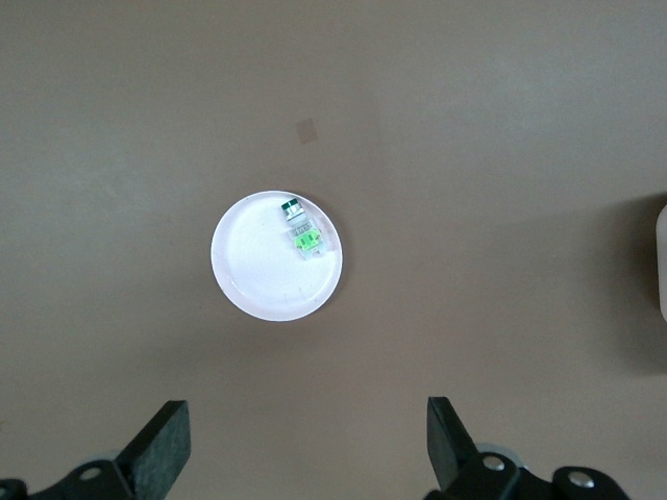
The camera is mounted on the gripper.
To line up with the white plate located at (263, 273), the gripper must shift left.
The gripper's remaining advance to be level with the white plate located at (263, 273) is 16.4 in.
